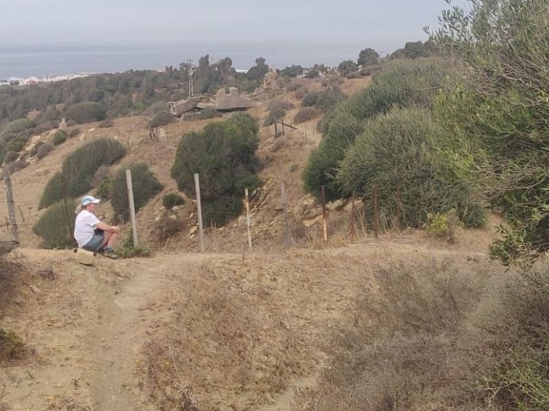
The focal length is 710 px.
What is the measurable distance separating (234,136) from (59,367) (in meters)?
20.8

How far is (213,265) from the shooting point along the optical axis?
13.4 meters

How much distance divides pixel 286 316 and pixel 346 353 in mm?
3017

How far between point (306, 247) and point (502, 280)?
8582 mm

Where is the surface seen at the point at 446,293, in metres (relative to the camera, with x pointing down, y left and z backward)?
(1.28, -2.52, -10.39)

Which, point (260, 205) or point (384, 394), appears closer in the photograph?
point (384, 394)

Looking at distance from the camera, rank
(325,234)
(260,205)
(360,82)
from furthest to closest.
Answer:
(360,82) → (260,205) → (325,234)

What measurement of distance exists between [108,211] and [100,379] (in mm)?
20685

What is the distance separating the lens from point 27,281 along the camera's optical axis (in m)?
10.8

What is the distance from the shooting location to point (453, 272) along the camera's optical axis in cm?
1138

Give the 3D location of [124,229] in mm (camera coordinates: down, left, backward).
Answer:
(892, 5496, -26050)

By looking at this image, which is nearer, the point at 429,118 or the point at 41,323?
the point at 41,323

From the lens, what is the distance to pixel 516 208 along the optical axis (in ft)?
20.1

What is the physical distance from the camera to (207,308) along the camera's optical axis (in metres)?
11.6

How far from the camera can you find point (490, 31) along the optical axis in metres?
6.96

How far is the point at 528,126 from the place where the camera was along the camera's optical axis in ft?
19.2

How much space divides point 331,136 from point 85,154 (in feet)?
58.1

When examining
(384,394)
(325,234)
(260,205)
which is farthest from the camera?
(260,205)

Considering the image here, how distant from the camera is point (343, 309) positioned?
12986 millimetres

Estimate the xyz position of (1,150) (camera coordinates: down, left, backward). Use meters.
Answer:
(-3.71, 18.25, -47.54)

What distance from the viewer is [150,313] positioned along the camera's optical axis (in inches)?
438

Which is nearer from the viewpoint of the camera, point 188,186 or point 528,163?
point 528,163

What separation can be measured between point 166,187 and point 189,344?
67.0 feet
